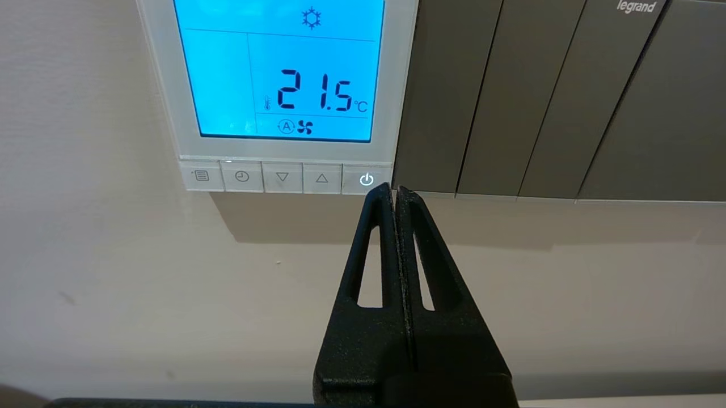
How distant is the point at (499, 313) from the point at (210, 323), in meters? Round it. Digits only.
0.19

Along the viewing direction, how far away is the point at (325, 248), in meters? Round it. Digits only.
0.20

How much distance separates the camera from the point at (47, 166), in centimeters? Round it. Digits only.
16

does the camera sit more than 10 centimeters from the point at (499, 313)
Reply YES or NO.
YES

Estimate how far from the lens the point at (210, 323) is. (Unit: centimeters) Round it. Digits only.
23

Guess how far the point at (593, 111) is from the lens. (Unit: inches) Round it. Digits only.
6

